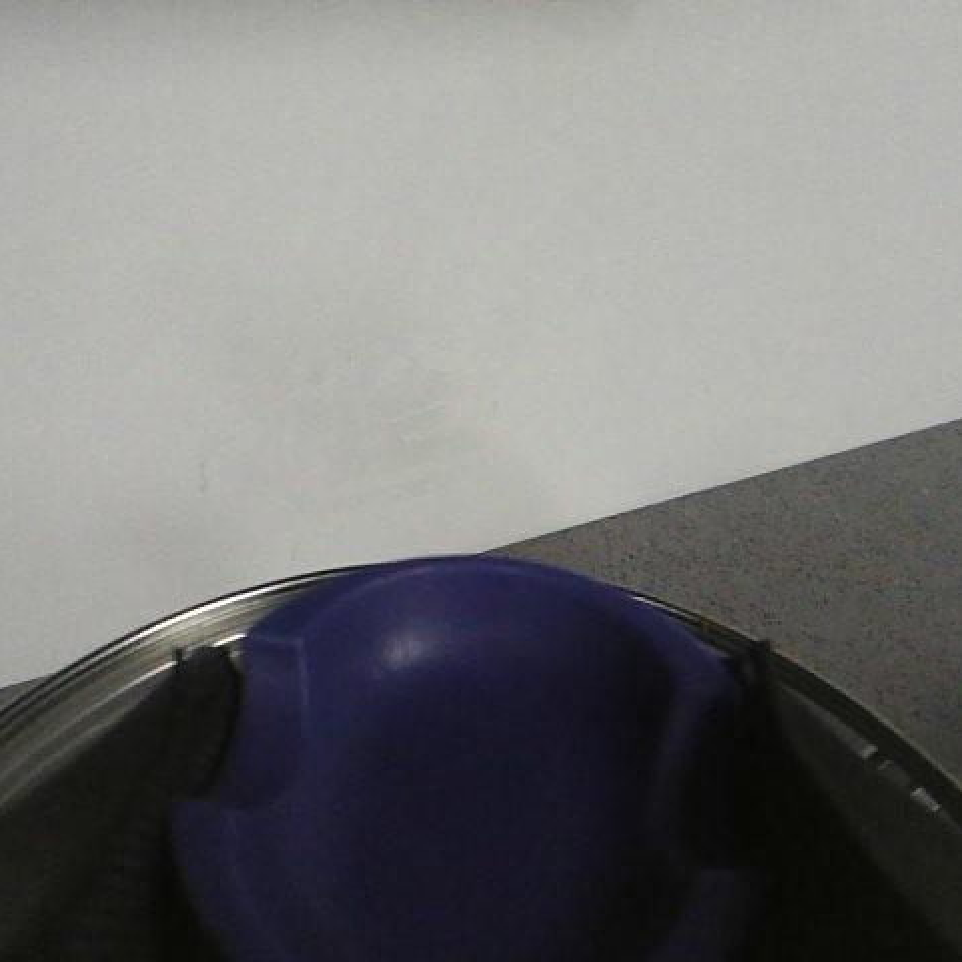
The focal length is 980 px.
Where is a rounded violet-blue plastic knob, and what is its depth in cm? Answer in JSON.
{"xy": [473, 770], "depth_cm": 11.2}
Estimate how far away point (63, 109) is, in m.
0.300
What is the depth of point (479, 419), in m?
0.422
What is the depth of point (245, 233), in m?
0.341
